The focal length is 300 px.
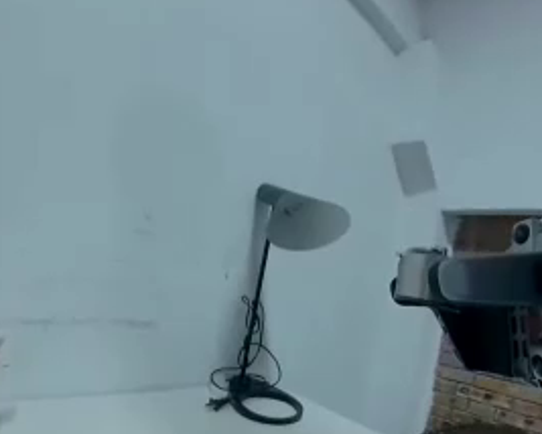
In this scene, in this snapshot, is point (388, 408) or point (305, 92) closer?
point (305, 92)

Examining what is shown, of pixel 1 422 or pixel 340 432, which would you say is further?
pixel 340 432

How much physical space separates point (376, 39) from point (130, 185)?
1163 mm

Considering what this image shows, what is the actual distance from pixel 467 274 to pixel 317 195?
0.716 meters

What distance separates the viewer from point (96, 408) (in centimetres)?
39.3

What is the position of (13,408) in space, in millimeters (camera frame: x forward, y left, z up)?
(323, 405, -267)

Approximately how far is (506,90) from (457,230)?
596 millimetres

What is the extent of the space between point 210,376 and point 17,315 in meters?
0.400

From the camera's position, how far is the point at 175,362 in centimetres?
54.8

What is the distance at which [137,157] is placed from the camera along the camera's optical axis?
0.554 metres

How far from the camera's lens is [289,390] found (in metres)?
0.740

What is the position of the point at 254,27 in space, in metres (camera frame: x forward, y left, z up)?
(0.778, 0.041, 0.497)

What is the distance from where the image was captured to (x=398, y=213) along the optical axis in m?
1.181

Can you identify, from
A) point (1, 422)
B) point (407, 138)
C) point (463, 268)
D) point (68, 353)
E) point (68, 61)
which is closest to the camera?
point (463, 268)

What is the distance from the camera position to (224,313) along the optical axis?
25.18 inches

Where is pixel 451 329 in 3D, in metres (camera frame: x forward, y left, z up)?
(0.216, -0.149, -0.085)

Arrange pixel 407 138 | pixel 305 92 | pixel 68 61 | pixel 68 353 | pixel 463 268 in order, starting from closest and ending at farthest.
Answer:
pixel 463 268 < pixel 68 353 < pixel 68 61 < pixel 305 92 < pixel 407 138

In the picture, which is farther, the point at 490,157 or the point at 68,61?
the point at 490,157

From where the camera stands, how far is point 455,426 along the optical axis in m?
0.955

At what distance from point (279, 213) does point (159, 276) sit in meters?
0.254

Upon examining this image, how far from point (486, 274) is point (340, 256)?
0.771m

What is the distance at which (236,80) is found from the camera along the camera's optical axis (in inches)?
28.44

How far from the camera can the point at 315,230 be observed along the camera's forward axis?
1.748 ft
